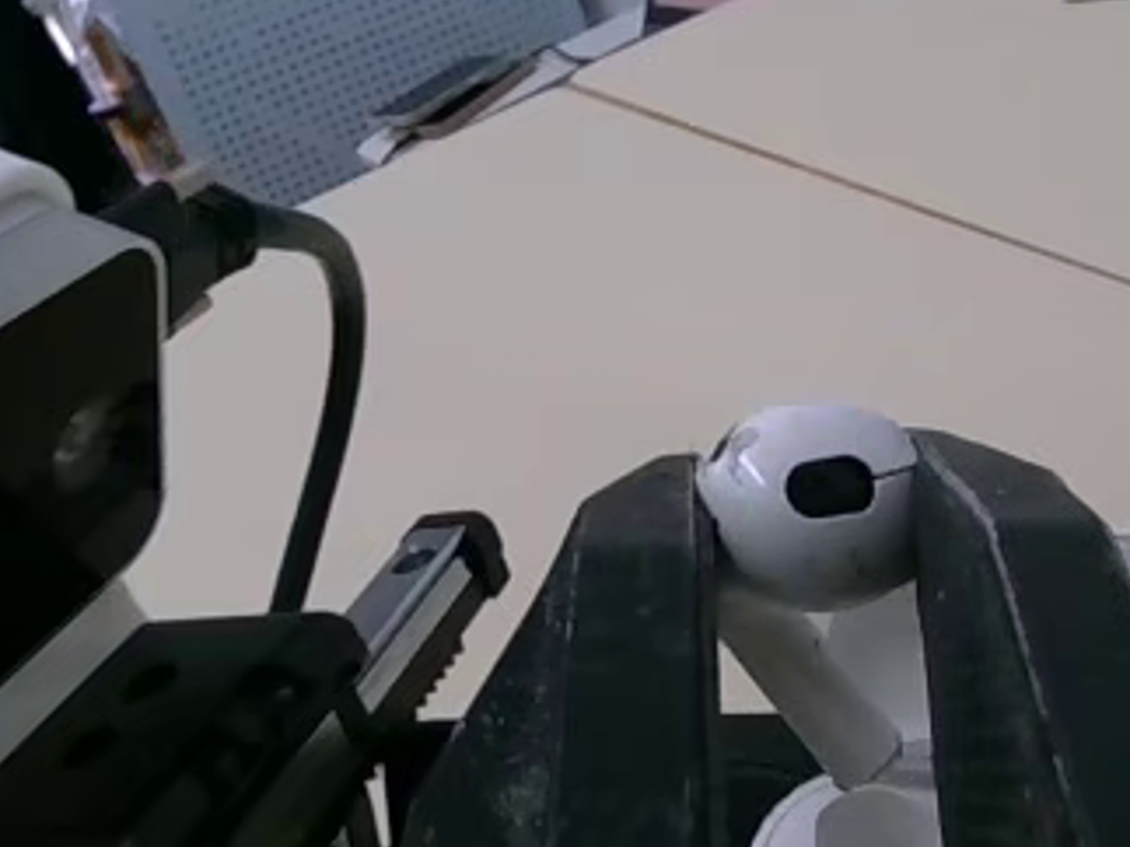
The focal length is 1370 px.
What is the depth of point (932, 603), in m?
0.09
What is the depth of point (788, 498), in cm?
9.3
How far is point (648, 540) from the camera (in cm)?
8.0
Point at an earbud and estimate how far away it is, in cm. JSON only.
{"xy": [809, 488], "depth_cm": 9.6}
